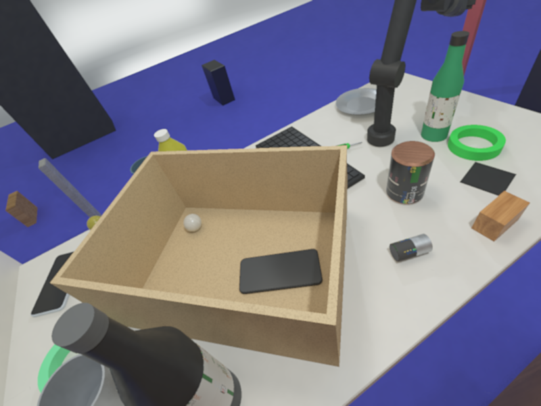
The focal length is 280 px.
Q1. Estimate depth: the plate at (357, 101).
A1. roughly 87.6 centimetres

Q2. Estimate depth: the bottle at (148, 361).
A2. roughly 24.2 centimetres

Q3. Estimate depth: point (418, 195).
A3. roughly 55.5 centimetres

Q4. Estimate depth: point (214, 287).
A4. roughly 53.4 centimetres

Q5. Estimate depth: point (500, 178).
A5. roughly 57.2 centimetres

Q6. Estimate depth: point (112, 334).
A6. roughly 21.2 centimetres

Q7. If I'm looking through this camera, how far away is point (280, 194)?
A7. roughly 59.1 centimetres

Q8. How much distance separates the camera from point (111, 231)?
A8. roughly 49.0 centimetres

